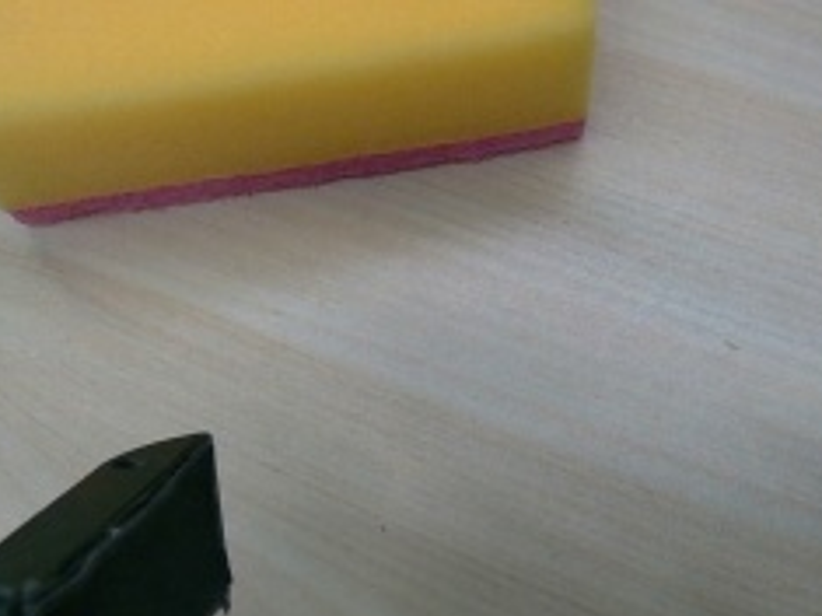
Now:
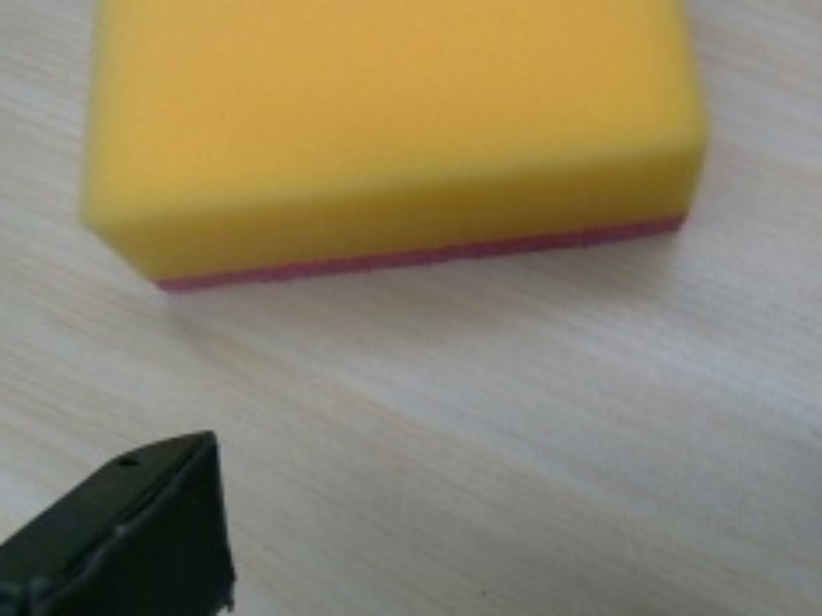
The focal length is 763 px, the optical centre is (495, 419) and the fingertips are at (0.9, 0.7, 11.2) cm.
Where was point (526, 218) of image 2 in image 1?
[412, 124]
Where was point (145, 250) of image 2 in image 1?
out of view
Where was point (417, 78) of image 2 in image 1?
out of view
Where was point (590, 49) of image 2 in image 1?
out of view
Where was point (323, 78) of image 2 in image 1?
out of view
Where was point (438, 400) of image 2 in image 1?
[331, 328]
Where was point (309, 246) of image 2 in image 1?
[180, 164]
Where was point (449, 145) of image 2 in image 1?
[317, 34]
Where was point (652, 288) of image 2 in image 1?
[554, 202]
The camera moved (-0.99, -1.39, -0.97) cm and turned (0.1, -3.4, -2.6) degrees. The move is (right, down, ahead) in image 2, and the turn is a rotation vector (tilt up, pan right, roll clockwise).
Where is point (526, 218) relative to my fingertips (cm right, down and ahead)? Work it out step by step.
In image 1: (412, 124)
Lens distortion: small
Corrected for the turn = (412, 124) rotated by (-0.1, 3.4, 2.6) degrees = (471, 124)
Shift in y = 124 - 218 = -94 px
Pixels from centre = 124 - 419 = -295 px
Depth = (focal length * move down - pixels from centre * move ahead) / shift = (763 * (-1.39) - (-295) * (-0.97)) / (-94) = (-1060.57 - 286.15) / (-94) = -1346.72 / (-94) = 14.3 cm
Right of the camera = (x - centre x) * depth / focal length = (526 - 495) * 14.3 / 763 = 0.6 cm
Down from the camera = (y - centre y) * depth / focal length = (218 - 419) * 14.3 / 763 = -3.8 cm
From the fingertips = (right, down, depth) - fingertips = (0.6, -3.8, 14.3) - (0.9, 0.7, 11.2) = (-0.3, -4.5, 3.1) cm
Between the fingers? no
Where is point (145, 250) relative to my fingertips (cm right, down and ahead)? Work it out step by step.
In image 1: out of view, so can't triangulate
Estimated depth: about 14.0 cm
Right of the camera = (x - centre x) * depth / focal length = (145 - 495) * 14.0 / 763 = -6.4 cm
Down from the camera = (y - centre y) * depth / focal length = (250 - 419) * 14.0 / 763 = -3.1 cm
From the fingertips = (right, down, depth) - fingertips = (-6.4, -3.1, 14.0) - (0.9, 0.7, 11.2) = (-7.3, -3.8, 2.8) cm
Between the fingers? no
